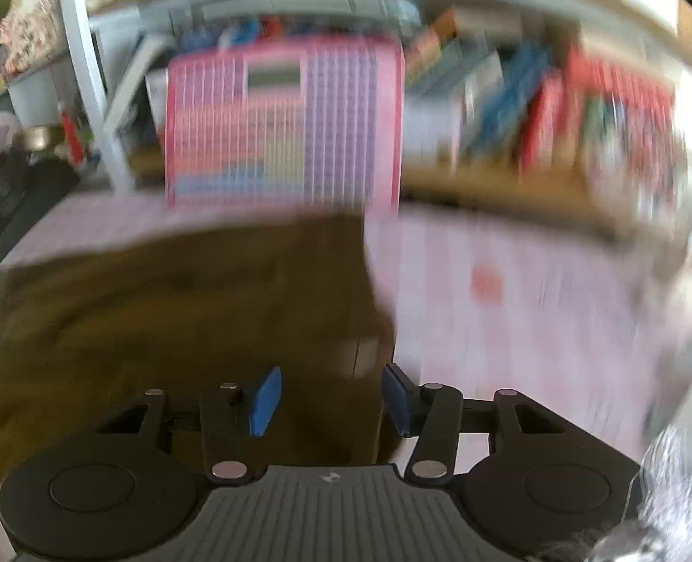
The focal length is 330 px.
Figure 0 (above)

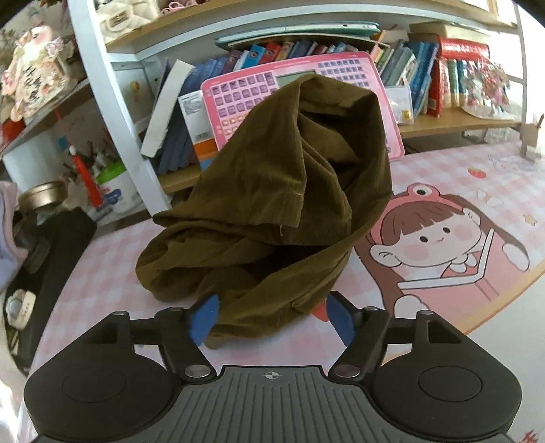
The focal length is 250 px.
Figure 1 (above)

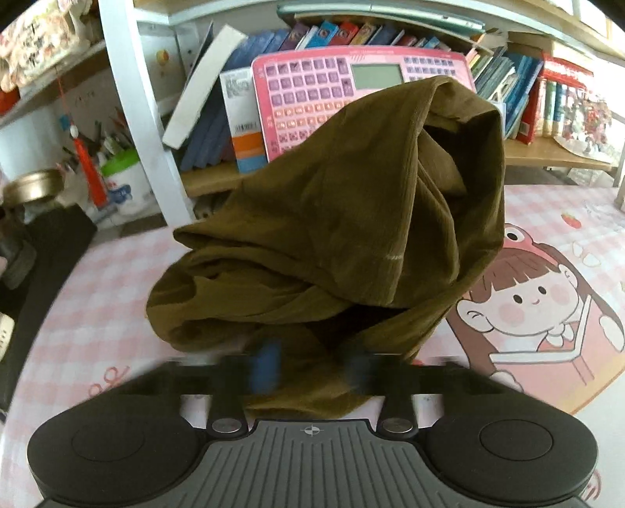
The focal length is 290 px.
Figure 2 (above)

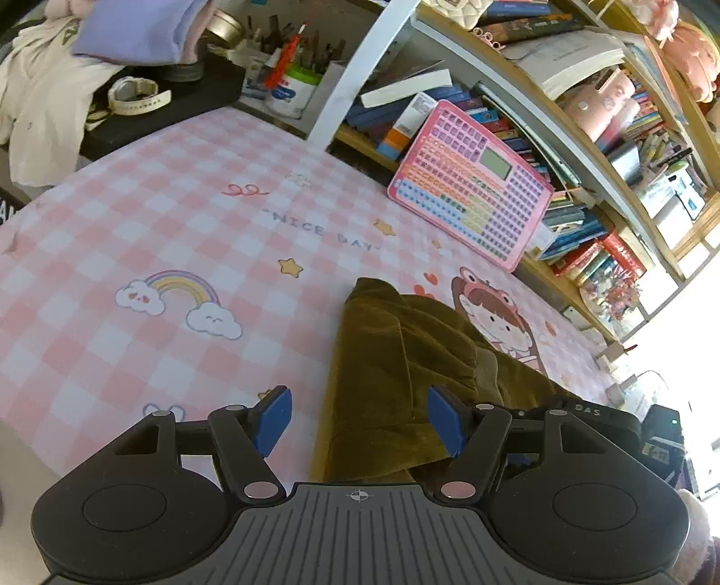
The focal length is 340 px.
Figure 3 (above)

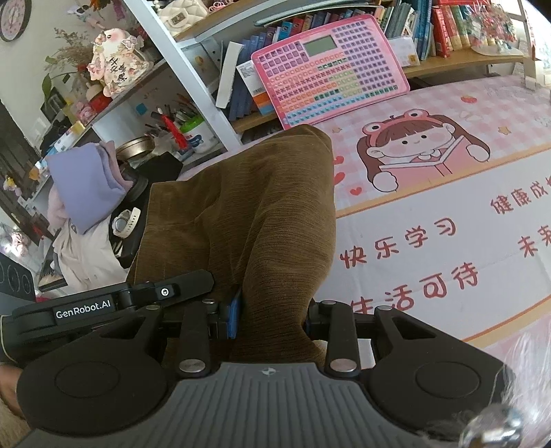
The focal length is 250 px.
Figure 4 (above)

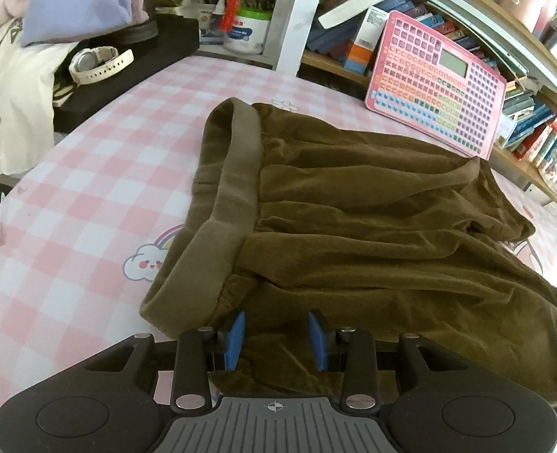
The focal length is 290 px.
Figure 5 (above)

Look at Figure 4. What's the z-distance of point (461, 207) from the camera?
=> ~8.9 in.
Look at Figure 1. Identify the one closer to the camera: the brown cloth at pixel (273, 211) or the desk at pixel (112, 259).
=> The brown cloth.
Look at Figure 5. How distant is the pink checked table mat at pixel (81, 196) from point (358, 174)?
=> ~9.3 in.
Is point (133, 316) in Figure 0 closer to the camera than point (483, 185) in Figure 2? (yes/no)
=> No.
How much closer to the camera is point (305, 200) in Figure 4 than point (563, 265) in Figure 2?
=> 3.9 in.
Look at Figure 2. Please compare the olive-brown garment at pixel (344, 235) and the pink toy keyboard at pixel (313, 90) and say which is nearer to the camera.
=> The olive-brown garment.
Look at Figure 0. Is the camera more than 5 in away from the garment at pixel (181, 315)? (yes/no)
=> Yes.
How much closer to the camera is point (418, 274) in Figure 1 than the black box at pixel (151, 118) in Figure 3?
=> 4.1 in.
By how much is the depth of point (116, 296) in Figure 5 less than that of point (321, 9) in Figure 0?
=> 4.9 in.
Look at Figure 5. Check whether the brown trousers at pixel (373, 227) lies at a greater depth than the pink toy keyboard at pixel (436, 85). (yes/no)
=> No.
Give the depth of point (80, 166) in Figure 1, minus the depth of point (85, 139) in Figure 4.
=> -12.6 in.
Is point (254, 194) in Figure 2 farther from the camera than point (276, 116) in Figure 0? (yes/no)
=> No.
